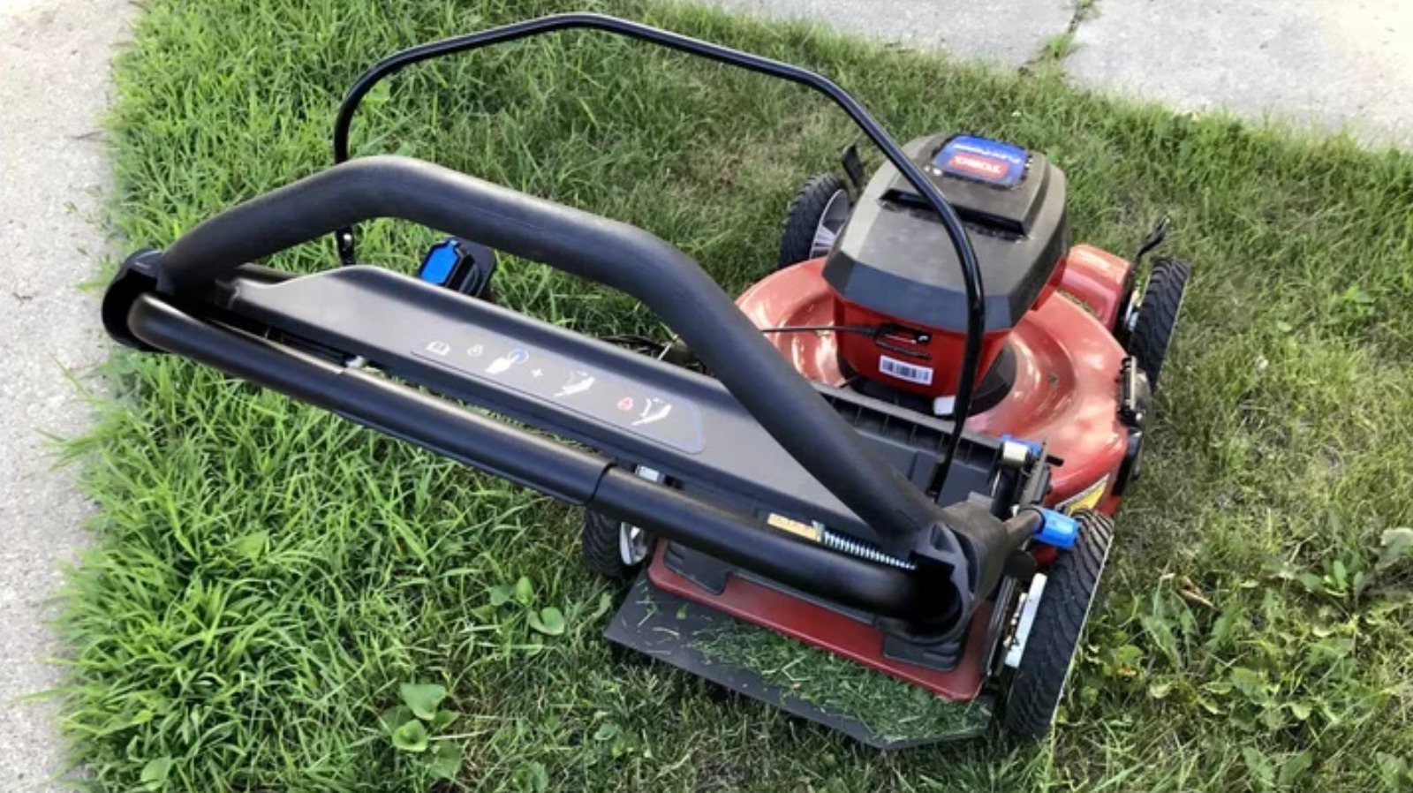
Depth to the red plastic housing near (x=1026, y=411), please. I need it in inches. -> Around 77.4 in.
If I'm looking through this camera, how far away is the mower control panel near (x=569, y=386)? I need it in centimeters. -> Around 145.0 cm.
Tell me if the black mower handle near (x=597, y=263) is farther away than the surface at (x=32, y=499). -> No.
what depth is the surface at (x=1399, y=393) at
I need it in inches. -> Around 87.7 in.
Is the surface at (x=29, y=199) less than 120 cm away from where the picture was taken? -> No.
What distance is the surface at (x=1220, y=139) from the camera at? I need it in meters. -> Around 2.562 m.
